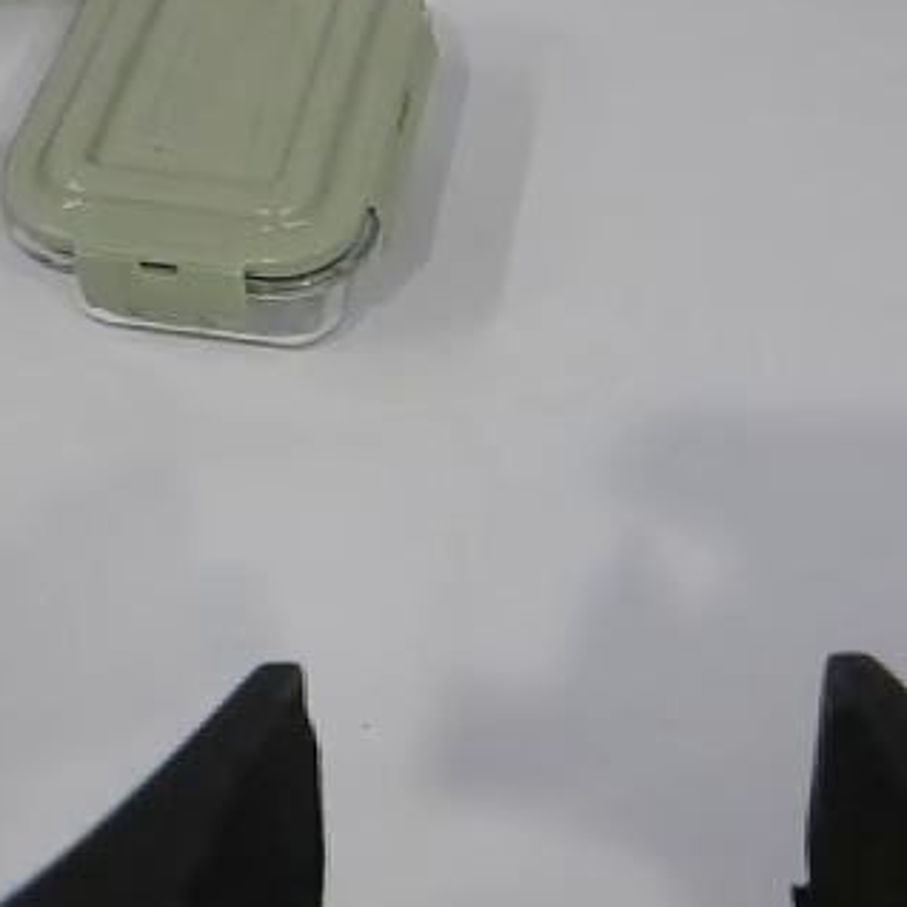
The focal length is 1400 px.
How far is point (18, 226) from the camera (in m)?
0.383
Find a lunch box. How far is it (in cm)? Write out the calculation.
Location: (226, 126)
Endpoints: (35, 95), (412, 171)
Size in pixels = √((412 - 35)² + (171 - 95)²) = 385 px
Real size ≈ 10.9 cm
Distance from the camera = focal length × real size / size in pixels = 1400 × 10.9 / 385 = 39.6 cm
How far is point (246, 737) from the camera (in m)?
0.100
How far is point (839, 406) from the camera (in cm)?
43.1
